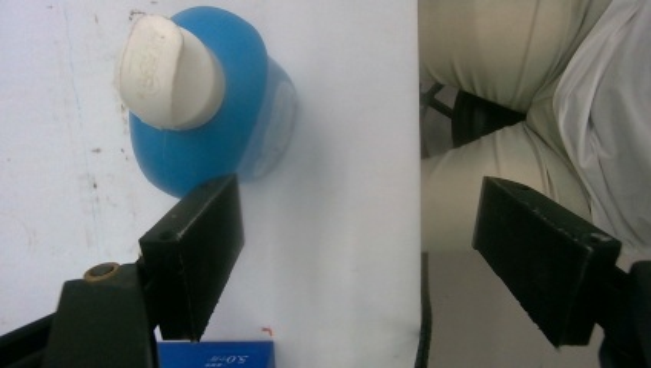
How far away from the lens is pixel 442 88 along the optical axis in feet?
2.660

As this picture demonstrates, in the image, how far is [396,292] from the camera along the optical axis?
1.015 ft

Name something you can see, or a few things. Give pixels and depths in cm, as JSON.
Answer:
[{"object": "bottle", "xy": [221, 131], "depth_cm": 13.2}]

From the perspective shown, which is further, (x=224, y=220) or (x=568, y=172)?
(x=568, y=172)

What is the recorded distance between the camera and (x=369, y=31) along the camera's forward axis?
0.284 metres

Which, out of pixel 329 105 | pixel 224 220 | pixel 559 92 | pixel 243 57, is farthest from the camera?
pixel 559 92

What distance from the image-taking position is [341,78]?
288 mm

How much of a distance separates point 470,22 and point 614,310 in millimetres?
421

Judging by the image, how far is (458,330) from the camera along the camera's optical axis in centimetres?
101.1

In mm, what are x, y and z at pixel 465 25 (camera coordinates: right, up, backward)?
(174, 194, -404)

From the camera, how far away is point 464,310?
1.005 metres

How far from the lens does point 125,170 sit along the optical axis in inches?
11.65

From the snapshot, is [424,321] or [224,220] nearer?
[224,220]

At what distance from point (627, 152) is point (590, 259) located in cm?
39.9

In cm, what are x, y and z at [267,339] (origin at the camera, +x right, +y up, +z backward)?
(-5.3, -14.8, -31.4)

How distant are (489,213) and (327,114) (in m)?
0.210

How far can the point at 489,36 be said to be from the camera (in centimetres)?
40.4

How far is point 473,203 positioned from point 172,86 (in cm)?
40.1
